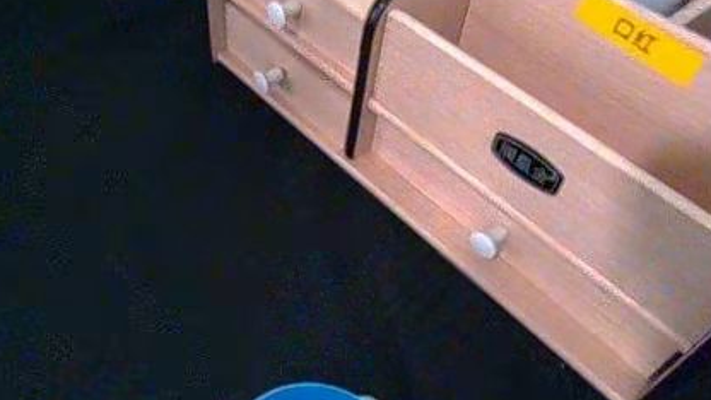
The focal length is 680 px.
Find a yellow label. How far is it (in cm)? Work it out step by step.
Position in the image: (600, 14)
Endpoints: (579, 2), (696, 72)
Apparent span = sqrt((696 - 579)**2 + (72 - 2)**2) = 136 px
Actual span ~ 5.0 cm
Distance from the camera = focal length * actual span / apparent span = 680 * 5.0 / 136 = 25.0 cm
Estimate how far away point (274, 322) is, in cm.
28.3
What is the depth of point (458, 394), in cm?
26.4
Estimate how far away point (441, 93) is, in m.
0.265
